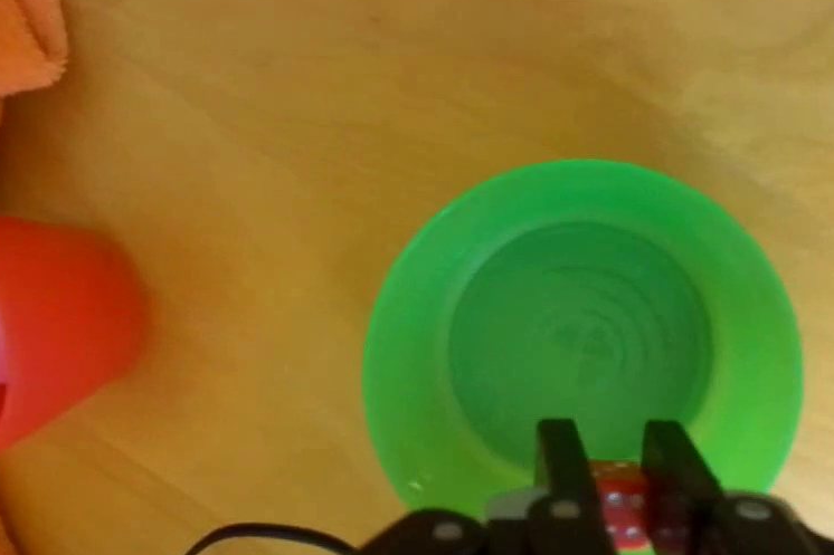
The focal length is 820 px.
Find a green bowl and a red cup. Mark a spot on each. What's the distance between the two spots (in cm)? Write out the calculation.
Green bowl: at (584, 304), depth ~ 26.2 cm
Red cup: at (57, 276), depth ~ 24.4 cm
Gap across the image ~ 15.9 cm
Depth gap = 26.2 - 24.4 = 1.8 cm
Straight-line distance = sqrt(gap across the image**2 + depth gap**2) = sqrt(15.9**2 + 1.8**2) = 16.0 cm
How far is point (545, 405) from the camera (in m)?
0.27
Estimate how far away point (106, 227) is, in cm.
28.5
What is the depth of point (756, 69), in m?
0.24
